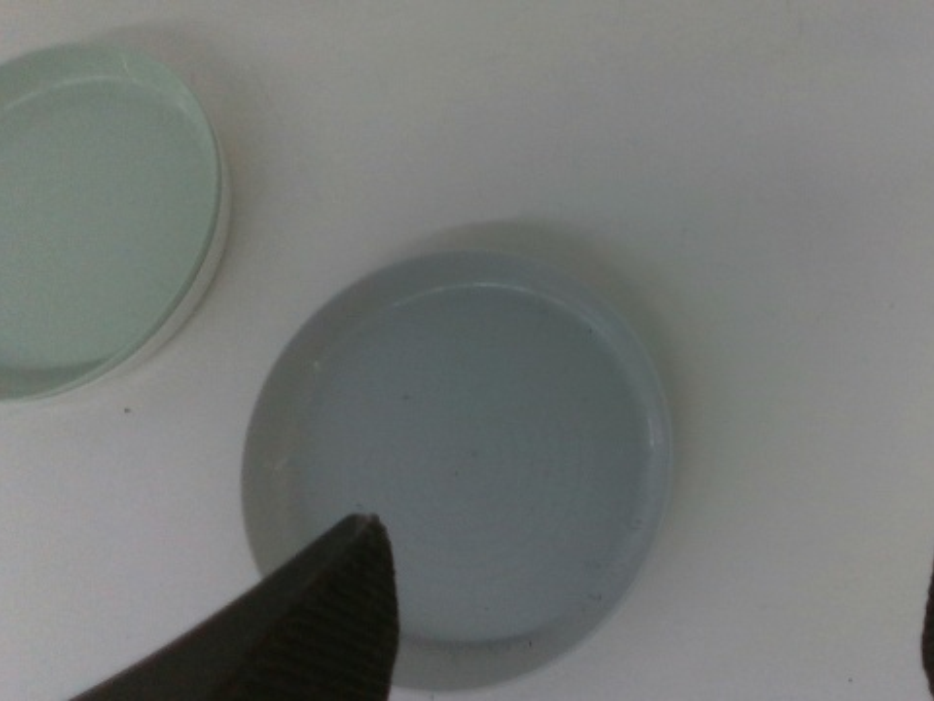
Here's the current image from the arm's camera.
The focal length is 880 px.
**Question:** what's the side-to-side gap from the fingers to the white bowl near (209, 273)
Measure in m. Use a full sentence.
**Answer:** The side offset from the fingertips to the white bowl works out to 0.20 metres to the left.

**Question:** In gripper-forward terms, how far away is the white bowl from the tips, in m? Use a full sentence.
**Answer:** In the gripper's forward direction, the gap from the tips to the white bowl measures 0.30 metres.

